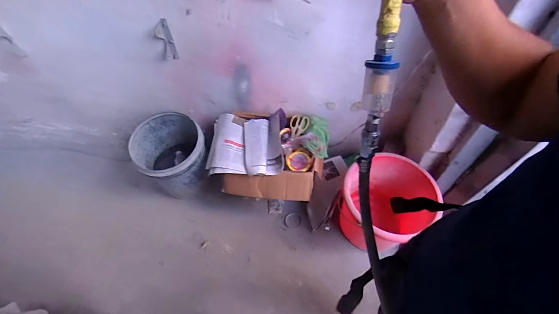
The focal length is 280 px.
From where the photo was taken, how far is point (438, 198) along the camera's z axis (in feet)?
4.16

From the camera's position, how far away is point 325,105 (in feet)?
4.35

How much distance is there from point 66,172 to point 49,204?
0.885 ft

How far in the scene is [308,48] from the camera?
1.08 meters

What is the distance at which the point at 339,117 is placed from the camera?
1.37 metres

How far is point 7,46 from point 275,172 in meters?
1.25

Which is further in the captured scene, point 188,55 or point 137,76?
point 137,76

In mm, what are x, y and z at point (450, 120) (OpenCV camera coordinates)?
(598, -127, 988)

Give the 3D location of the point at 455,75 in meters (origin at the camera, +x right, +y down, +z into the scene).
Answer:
(0.214, -0.100, 0.343)

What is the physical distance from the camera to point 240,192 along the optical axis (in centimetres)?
120.9

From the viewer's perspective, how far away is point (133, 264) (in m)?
1.33

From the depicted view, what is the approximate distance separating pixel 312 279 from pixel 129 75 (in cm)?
124.1

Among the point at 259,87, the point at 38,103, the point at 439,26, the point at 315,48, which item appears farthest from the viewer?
the point at 38,103

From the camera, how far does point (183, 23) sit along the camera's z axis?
1.03 m

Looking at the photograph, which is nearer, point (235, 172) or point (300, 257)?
point (235, 172)

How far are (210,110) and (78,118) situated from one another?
2.641 ft

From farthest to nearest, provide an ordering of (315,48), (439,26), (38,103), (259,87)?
(38,103), (259,87), (315,48), (439,26)

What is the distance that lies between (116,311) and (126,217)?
16.17 inches

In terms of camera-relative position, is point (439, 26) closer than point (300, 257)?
Yes

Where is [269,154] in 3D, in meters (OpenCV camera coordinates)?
(-0.041, -0.012, 1.204)

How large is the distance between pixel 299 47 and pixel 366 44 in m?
0.25

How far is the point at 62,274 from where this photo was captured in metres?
1.27

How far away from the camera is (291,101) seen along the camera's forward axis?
1.31 meters
